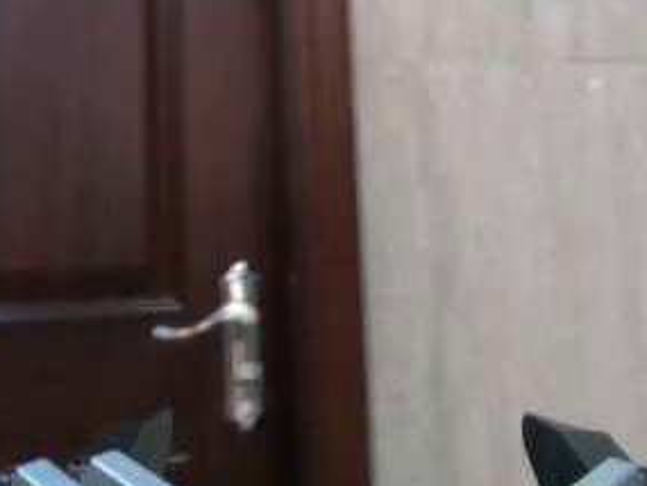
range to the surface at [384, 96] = 84 centimeters.
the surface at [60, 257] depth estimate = 83 centimeters.
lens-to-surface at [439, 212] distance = 84 centimeters.
